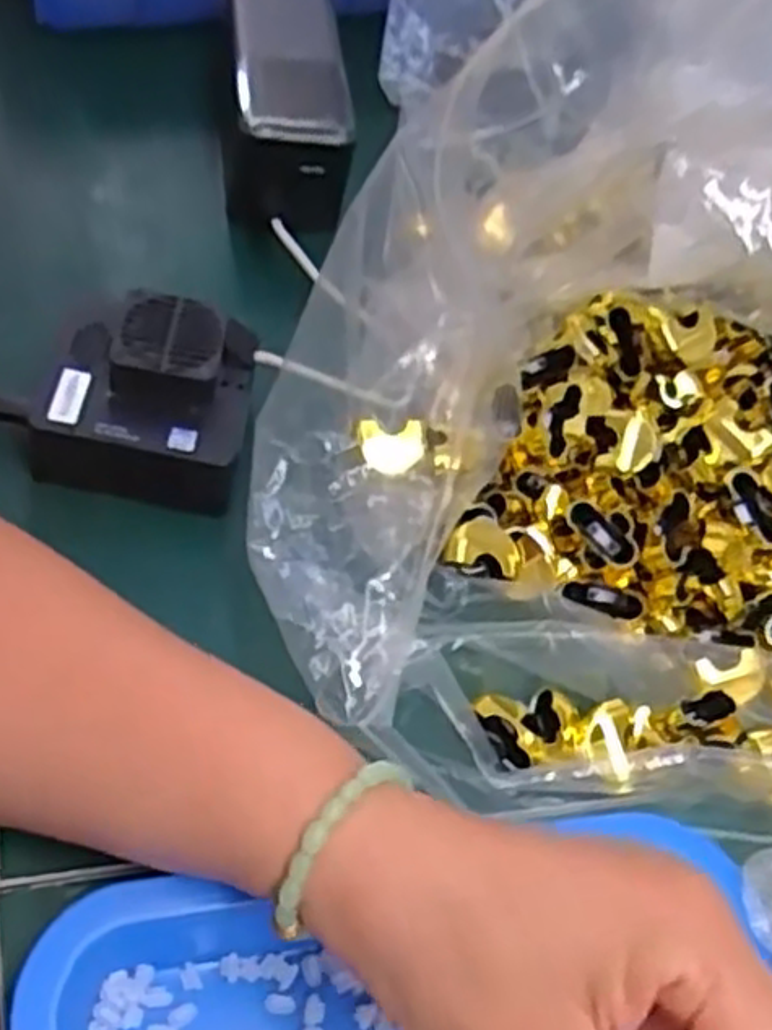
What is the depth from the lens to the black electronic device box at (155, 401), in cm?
38.9
